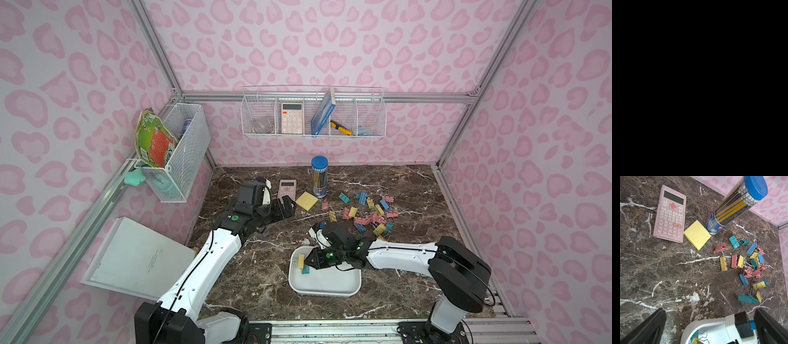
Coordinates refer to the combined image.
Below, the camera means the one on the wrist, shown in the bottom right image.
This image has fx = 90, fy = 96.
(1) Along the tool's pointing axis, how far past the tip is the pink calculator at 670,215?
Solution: Looks like 25.1 cm.
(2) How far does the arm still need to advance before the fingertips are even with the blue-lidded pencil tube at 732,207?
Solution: Estimated 22.2 cm.
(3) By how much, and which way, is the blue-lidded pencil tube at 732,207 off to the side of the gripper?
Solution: 6.2 cm right, more or less.
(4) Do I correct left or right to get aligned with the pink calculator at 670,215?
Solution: Left, that's it.
